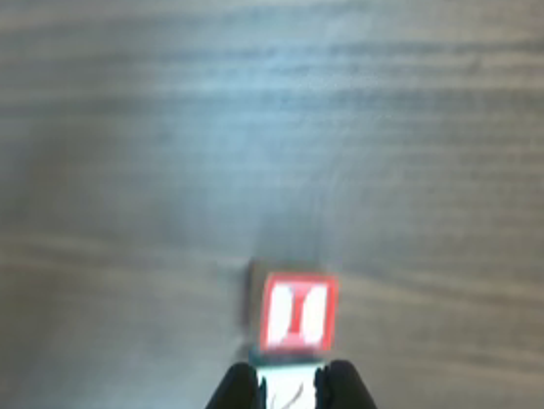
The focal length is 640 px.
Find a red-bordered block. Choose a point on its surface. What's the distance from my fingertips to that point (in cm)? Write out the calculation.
Where the fingertips would meet: at (276, 396), depth ≈ 9.5 cm
Red-bordered block: at (300, 294), depth ≈ 25.9 cm
Forward = object depth - fingertip depth = 25.9 - 9.5 = 16.4 cm
Right of the fingertips ≈ 0.8 cm
Down from the fingertips ≈ 1.6 cm
Total distance = √(forward² + right² + down²) = √(16.4² + 0.8² + 1.6²) = 16.5 cm
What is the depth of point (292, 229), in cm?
28.5
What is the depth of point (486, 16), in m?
0.298
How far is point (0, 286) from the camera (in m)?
0.260
